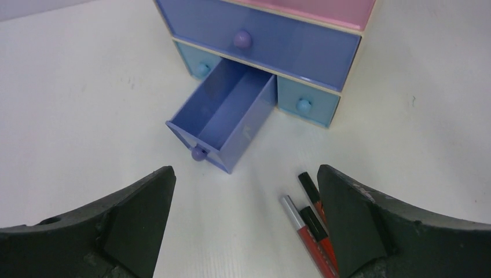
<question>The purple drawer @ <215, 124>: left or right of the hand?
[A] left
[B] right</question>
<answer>[A] left</answer>
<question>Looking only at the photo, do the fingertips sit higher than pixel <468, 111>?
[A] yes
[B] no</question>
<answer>[B] no</answer>
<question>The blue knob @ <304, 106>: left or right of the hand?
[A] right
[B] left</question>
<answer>[A] right</answer>
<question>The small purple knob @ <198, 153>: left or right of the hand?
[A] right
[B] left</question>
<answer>[B] left</answer>
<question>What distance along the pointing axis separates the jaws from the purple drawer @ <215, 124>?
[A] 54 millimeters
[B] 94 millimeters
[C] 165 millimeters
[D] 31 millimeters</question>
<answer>[C] 165 millimeters</answer>
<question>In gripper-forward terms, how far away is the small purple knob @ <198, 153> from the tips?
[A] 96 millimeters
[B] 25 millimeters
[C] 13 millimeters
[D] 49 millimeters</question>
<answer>[A] 96 millimeters</answer>
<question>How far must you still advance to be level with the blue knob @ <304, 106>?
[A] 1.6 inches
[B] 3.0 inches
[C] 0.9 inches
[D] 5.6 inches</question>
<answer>[D] 5.6 inches</answer>
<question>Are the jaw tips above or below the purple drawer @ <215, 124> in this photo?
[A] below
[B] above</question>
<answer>[A] below</answer>
